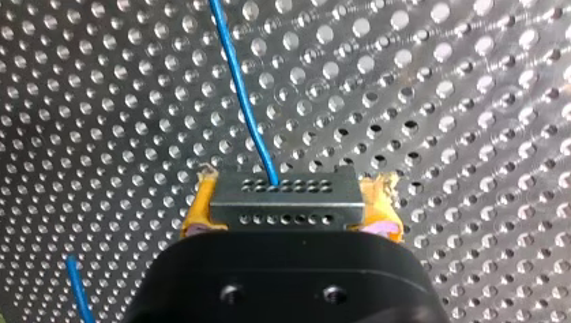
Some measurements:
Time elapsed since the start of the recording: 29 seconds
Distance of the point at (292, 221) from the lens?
11.5 cm
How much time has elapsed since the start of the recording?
The elapsed time is 29 seconds.
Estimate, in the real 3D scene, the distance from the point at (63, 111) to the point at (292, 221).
26.0 cm
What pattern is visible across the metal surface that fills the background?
The metal surface is covered with a regular pattern of small round holes or dimples.
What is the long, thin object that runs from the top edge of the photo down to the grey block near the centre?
A blue wire or cable
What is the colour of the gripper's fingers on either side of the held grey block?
The gripper's fingers are orange-yellow.
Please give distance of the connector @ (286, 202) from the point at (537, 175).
18.4 cm
